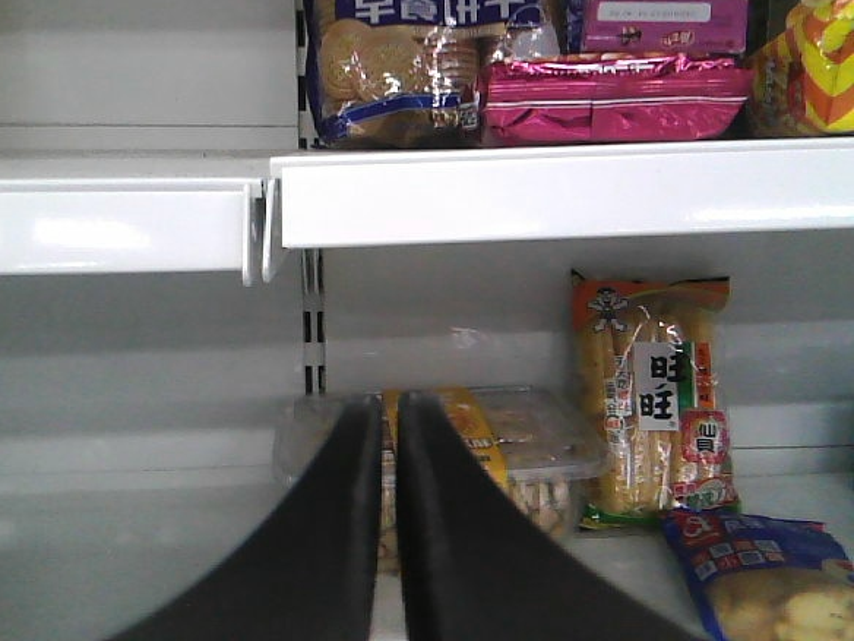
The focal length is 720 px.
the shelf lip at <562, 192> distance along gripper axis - 5.6 in
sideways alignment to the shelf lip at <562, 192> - right 2.5 in
